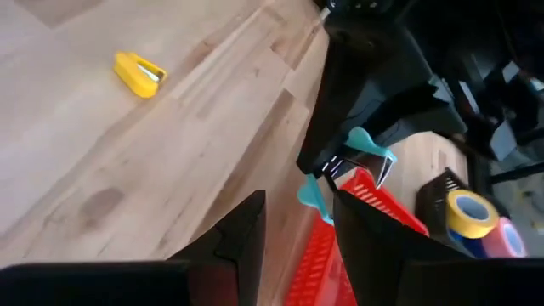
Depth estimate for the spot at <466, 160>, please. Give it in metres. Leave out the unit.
0.576
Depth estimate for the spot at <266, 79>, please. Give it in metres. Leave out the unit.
0.330
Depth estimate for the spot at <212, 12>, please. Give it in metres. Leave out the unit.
0.324
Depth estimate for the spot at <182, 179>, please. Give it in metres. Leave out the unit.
0.227
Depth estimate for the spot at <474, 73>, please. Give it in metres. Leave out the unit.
0.141
